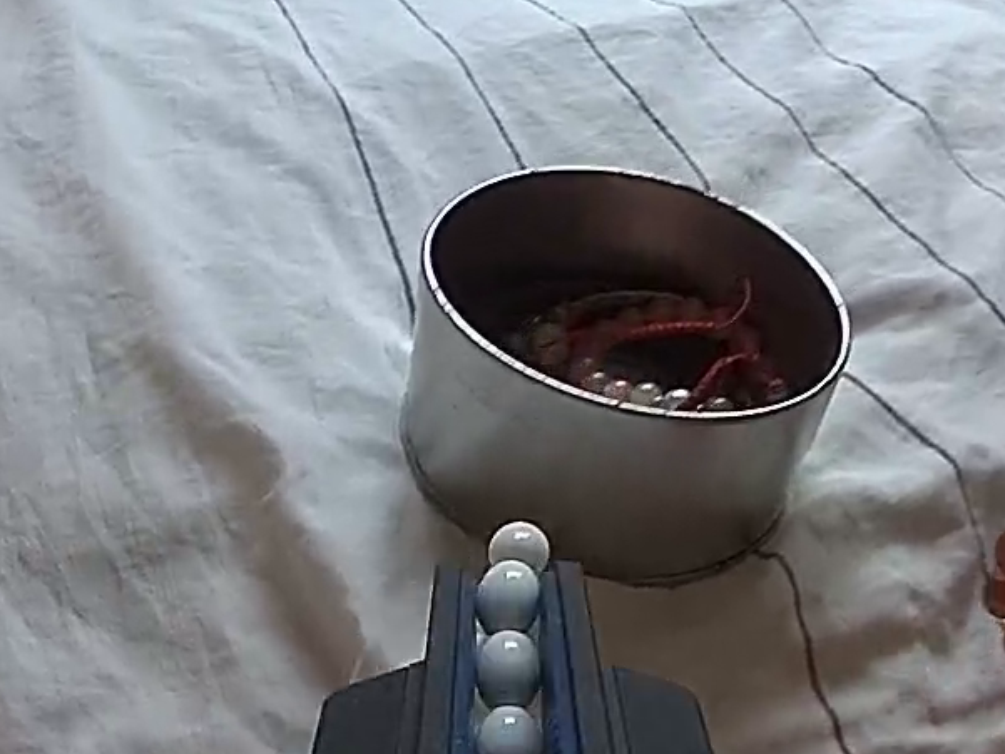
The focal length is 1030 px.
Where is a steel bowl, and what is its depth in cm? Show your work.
Location: (641, 497)
Opposite edges: (417, 303), (811, 439)
Apparent span = √((811 - 417)² + (439 - 303)²) = 417 px
Real span ≈ 8.6 cm
Distance = focal length · real span / apparent span = 1030 · 8.6 / 417 = 21.2 cm
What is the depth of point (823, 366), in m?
0.222
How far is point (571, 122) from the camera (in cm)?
35.0
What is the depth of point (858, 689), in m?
0.195
